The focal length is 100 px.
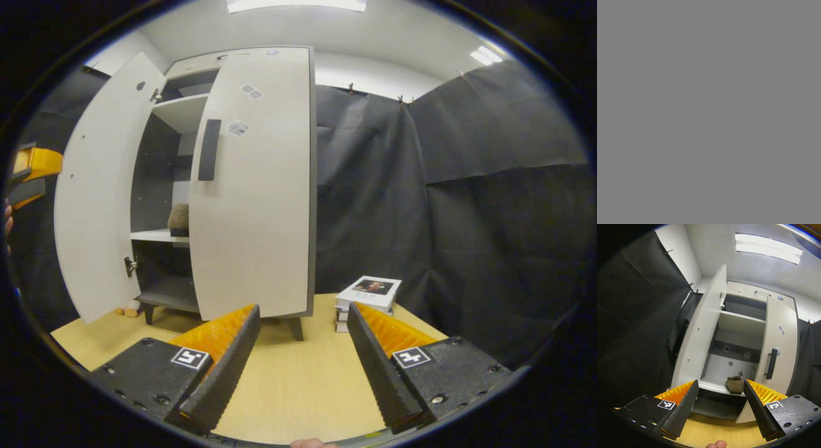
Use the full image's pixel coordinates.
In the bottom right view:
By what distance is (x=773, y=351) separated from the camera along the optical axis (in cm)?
34.6

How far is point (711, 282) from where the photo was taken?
28.4 centimetres

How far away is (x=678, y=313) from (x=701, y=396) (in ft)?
2.783

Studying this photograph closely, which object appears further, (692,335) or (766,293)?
(766,293)

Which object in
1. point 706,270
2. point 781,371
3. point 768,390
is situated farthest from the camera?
point 706,270

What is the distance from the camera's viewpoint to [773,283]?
4.351ft

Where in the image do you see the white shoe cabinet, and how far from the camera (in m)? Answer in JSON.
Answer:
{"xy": [745, 291], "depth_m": 0.570}

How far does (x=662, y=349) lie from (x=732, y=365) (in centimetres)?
61.1

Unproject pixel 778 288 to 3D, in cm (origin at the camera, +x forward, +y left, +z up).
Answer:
(131.8, -123.4, 102.5)

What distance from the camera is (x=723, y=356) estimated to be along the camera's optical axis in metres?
0.680

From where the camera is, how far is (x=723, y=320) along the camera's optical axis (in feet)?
1.985

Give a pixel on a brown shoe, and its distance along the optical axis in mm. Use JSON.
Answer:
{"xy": [735, 384], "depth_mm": 366}

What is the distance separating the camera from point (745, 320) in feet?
1.686

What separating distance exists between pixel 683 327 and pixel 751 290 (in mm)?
645

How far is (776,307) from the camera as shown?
42.7cm

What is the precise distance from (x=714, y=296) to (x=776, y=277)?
171.6 cm

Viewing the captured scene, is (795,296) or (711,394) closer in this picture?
(711,394)

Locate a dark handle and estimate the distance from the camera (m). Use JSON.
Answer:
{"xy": [771, 364], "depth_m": 0.334}

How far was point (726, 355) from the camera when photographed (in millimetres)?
678

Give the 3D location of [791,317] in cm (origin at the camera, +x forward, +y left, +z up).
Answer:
(40.1, -44.6, 12.0)
